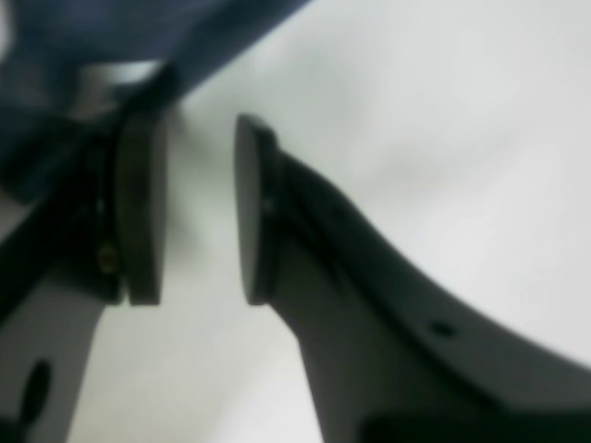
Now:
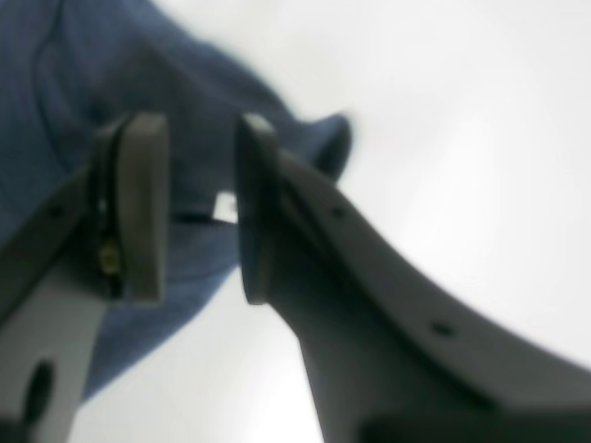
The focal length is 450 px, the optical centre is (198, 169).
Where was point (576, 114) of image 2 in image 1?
out of view
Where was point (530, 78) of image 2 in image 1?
out of view
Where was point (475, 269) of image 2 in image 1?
out of view
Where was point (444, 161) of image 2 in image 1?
out of view
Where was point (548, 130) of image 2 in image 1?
out of view
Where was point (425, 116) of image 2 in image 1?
out of view
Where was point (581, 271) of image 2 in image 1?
out of view
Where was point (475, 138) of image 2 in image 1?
out of view
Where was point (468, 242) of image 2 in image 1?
out of view
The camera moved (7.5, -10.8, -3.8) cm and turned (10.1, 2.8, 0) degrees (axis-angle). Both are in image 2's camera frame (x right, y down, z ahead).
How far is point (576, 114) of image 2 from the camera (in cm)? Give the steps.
Same point in image 1: out of view, so can't triangulate
Depth: about 22.9 cm
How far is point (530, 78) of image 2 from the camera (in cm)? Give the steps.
Same point in image 1: out of view, so can't triangulate
Depth: about 22.9 cm
